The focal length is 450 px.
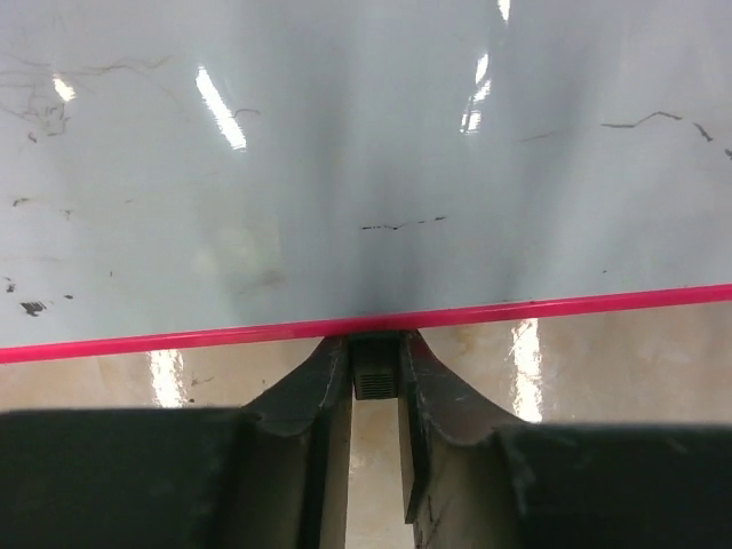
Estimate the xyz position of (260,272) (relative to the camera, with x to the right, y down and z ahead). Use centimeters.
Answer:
(-3.5, -0.1, 13.8)

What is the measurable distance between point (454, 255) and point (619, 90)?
0.065m

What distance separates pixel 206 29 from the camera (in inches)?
4.69

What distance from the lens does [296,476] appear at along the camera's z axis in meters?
0.052

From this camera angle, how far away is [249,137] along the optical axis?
0.417 ft

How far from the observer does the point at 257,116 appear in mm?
125

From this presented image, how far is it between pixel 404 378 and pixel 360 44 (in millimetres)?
88

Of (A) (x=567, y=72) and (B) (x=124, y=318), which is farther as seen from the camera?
(B) (x=124, y=318)

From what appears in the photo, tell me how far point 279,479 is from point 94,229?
0.118 m

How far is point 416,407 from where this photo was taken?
81 mm

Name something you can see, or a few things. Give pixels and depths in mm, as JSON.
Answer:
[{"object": "small dark block", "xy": [374, 376], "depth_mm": 128}]

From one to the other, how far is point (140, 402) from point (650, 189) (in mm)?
179

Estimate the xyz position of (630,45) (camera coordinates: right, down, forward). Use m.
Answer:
(0.071, -0.063, 0.120)

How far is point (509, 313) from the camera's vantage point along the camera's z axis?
0.467ft

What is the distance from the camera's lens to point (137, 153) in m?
0.129

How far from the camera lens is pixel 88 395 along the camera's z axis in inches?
6.05

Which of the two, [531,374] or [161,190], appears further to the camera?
[531,374]

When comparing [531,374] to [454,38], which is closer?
[454,38]
